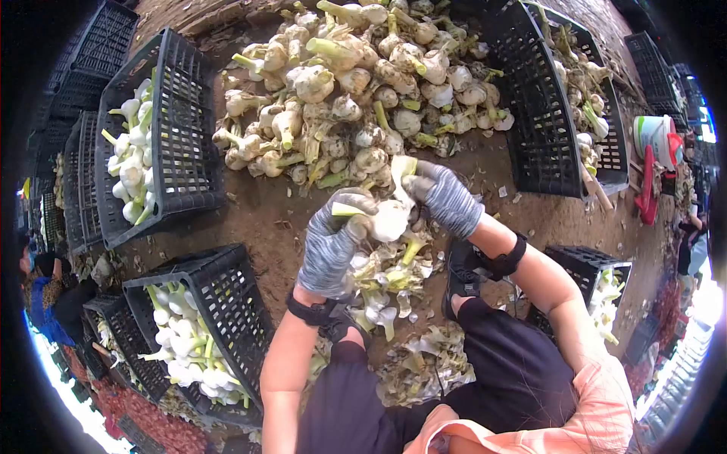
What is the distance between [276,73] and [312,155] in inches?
9.36

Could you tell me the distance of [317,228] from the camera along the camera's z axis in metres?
0.26

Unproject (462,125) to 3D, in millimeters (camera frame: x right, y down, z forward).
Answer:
(194, -227, 437)

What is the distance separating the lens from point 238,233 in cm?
51.1

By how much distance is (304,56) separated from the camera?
37.7cm

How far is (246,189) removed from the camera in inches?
19.24

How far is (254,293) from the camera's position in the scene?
1.716 feet

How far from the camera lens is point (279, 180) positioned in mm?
484

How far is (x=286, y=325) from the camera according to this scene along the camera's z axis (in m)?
0.29

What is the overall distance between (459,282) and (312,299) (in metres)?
0.34

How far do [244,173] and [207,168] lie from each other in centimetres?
9.7

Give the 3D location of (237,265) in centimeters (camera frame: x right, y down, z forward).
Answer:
(-31.7, 8.1, 48.2)

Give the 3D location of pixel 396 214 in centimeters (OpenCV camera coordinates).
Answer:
(2.7, -1.9, 25.3)

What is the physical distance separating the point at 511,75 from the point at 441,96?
231mm

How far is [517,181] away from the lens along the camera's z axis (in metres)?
0.51

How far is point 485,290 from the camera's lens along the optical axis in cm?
58.9
